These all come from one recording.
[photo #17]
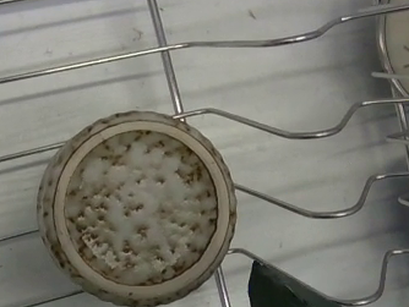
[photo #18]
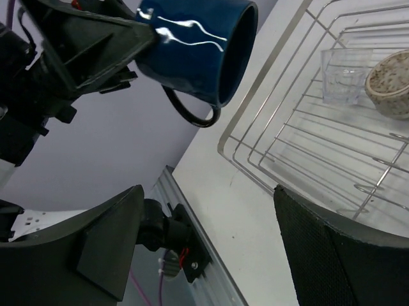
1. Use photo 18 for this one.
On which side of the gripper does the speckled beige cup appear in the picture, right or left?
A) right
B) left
A)
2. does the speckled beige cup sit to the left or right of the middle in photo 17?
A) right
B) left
B)
